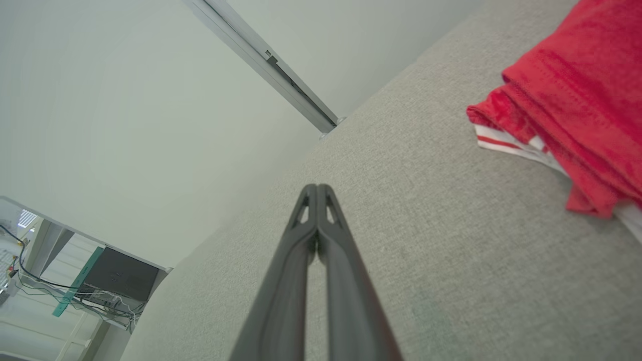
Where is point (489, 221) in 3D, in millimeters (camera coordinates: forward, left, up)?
(151, -106, -27)

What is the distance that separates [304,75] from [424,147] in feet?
1.642

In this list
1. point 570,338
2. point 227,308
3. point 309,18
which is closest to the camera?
point 570,338

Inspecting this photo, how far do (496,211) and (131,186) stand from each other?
983 mm

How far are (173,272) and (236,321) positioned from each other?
0.446 meters

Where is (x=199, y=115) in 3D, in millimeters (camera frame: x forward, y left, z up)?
(685, 335, 175)

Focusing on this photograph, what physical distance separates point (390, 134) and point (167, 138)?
0.691 meters

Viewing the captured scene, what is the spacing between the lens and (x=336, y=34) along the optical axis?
58.9 centimetres

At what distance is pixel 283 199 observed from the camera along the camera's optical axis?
369 mm

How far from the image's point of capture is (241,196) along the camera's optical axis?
0.862 meters

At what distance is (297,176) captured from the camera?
0.387 meters

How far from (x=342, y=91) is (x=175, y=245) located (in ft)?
2.914

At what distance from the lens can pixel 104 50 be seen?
574 millimetres

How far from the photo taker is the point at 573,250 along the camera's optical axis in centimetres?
11.7

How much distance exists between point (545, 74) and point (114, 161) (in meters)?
0.978

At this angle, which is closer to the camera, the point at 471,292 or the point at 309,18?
the point at 471,292

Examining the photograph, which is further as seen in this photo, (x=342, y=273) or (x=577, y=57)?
(x=577, y=57)

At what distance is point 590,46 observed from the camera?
0.354ft

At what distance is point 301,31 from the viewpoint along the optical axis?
0.585 m

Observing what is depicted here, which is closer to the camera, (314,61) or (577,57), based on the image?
(577,57)

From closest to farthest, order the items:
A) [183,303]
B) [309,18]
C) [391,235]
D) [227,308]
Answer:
1. [391,235]
2. [227,308]
3. [183,303]
4. [309,18]

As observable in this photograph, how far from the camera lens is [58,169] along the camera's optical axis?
2.431 feet

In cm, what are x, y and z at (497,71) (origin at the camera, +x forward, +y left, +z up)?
(21.7, -16.1, 9.6)
